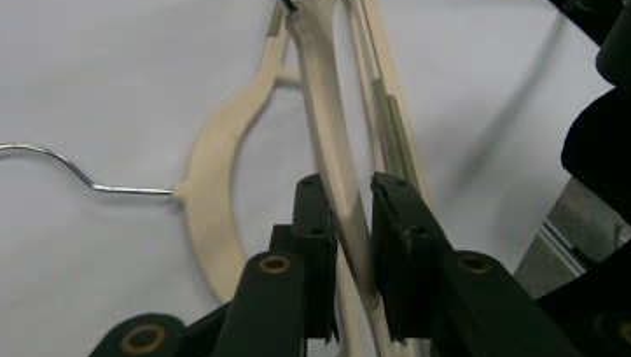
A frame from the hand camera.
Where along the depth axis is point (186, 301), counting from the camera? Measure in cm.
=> ~14.2 centimetres
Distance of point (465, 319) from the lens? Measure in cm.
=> ~6.1 centimetres
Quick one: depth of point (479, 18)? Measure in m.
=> ~0.336 metres
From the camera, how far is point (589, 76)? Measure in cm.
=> ~36.8 centimetres
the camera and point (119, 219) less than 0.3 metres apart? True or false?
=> true
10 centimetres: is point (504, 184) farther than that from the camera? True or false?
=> true
